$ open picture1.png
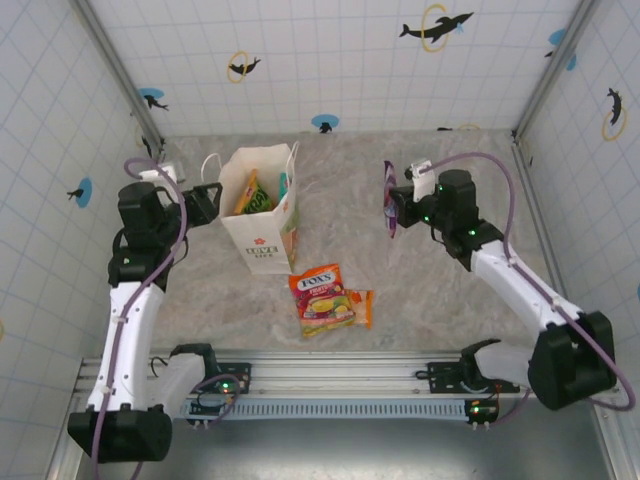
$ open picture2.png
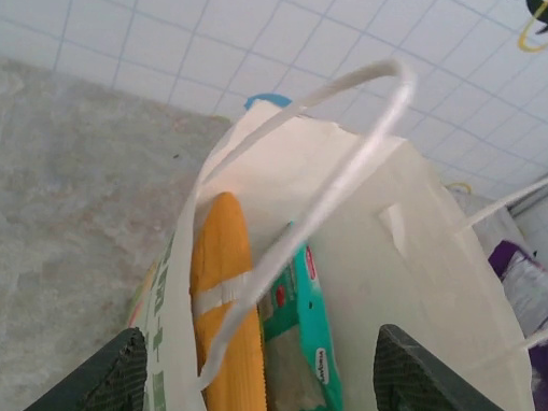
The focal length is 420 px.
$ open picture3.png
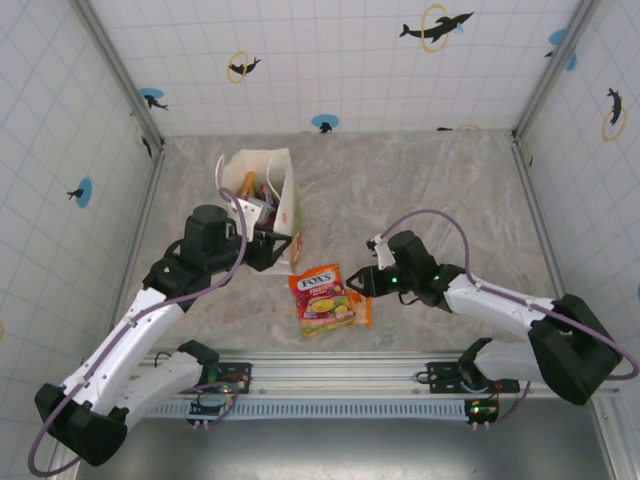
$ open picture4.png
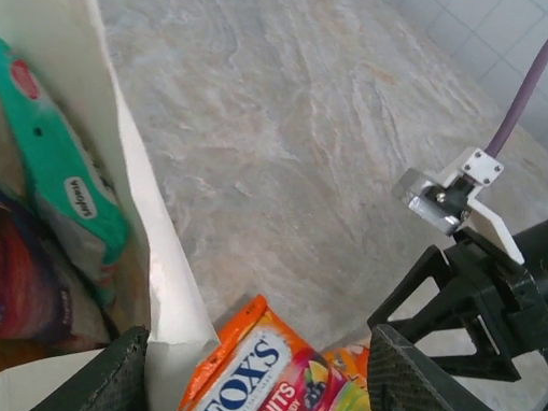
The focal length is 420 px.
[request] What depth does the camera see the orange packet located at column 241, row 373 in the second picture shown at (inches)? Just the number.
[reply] 7.2
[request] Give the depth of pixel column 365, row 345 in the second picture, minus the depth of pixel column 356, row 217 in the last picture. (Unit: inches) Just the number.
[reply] -6.7
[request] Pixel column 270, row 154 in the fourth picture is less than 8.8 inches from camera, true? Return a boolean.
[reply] false
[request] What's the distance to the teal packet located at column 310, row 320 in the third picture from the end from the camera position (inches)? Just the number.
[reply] 11.5
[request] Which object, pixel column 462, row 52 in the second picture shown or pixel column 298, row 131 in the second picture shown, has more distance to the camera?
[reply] pixel column 462, row 52 in the second picture shown
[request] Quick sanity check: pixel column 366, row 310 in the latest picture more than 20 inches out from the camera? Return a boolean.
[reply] false
